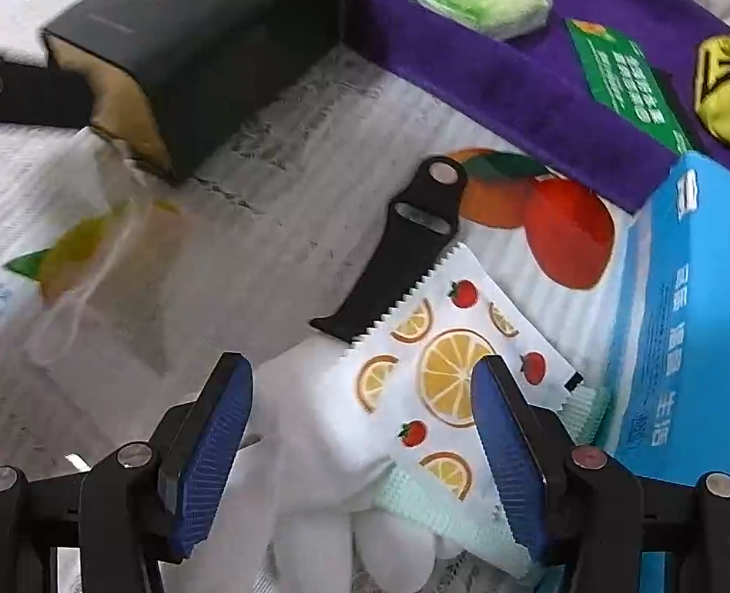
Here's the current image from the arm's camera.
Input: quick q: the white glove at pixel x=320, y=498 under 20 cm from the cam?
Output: Yes
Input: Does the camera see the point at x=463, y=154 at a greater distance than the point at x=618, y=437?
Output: Yes
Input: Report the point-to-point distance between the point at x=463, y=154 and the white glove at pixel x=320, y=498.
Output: Around 14.8 cm
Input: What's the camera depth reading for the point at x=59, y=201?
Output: Around 17.1 cm
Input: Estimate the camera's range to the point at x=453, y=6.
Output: Around 20.1 cm
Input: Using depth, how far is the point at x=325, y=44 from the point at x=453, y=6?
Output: Around 6.8 cm
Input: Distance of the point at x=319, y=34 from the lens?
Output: Around 19.3 cm
